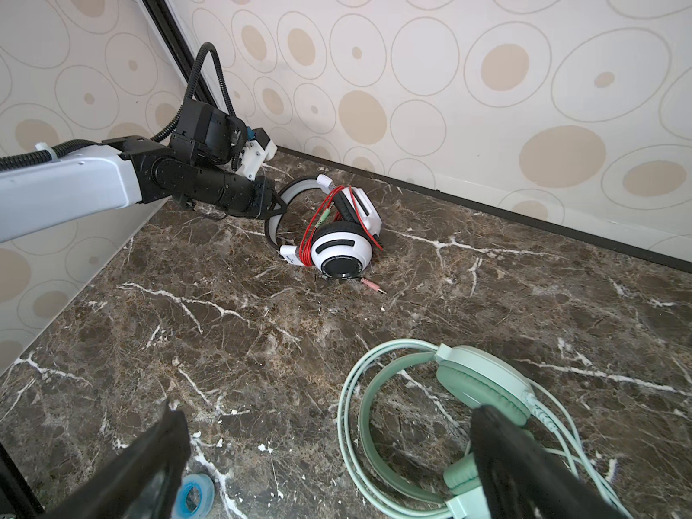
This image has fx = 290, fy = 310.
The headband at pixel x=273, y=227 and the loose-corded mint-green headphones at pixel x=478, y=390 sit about 0.409 m from each other.
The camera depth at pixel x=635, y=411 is 0.369 m.
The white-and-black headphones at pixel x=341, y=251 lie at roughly 0.434 m from the camera.
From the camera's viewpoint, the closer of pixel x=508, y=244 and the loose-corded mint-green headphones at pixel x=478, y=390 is the loose-corded mint-green headphones at pixel x=478, y=390.
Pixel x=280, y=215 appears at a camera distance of 0.560 m.
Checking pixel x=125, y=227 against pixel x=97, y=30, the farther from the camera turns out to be pixel x=125, y=227.
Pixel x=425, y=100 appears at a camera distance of 0.483 m.
